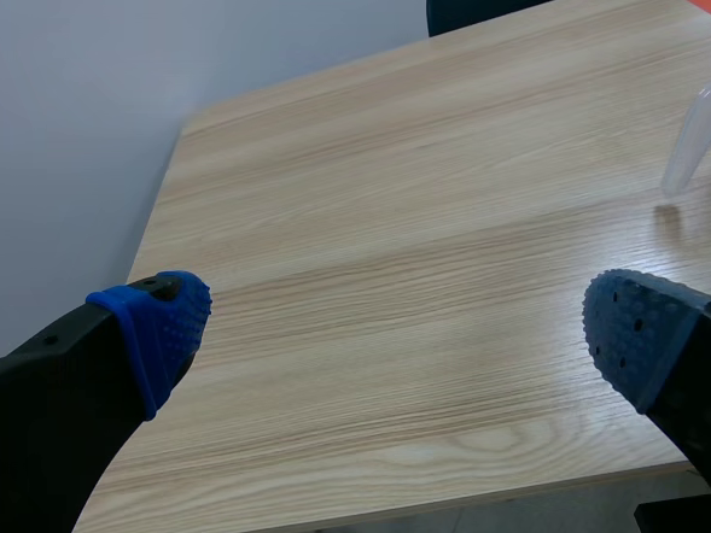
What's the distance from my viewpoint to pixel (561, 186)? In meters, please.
That's 0.400 m.
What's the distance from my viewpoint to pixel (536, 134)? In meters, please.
That's 0.455 m.
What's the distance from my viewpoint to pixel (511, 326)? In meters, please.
That's 0.325 m.
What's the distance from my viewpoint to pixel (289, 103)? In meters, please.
That's 0.640 m.
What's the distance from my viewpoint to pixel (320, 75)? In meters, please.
That's 0.673 m.
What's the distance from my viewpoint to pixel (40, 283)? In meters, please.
That's 0.566 m.
